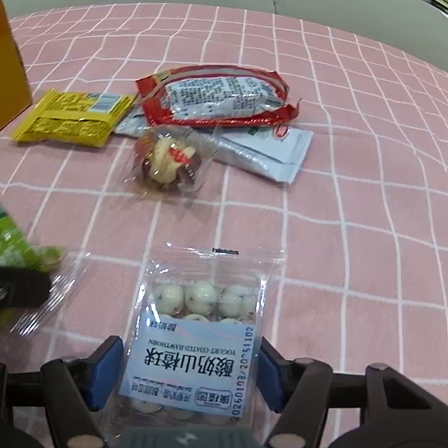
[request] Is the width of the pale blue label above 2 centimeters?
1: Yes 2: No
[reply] 1
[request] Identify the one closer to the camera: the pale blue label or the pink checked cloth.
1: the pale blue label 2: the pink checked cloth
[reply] 1
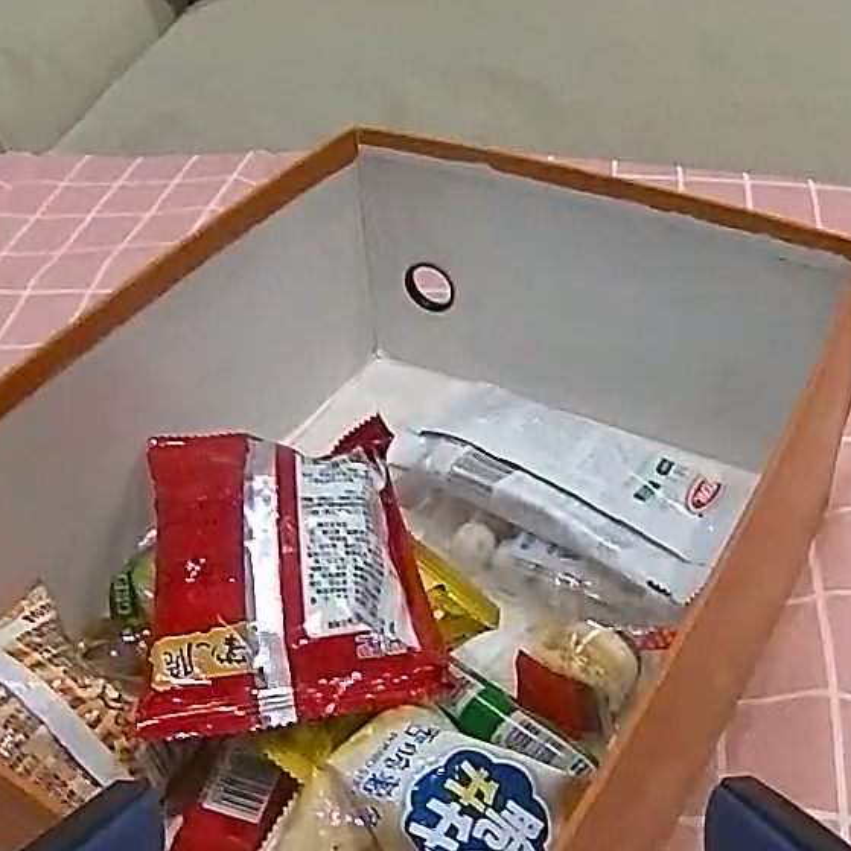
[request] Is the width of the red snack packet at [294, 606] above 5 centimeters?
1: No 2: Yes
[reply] 2
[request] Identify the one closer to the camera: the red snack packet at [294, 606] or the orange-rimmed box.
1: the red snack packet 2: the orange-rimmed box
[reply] 1
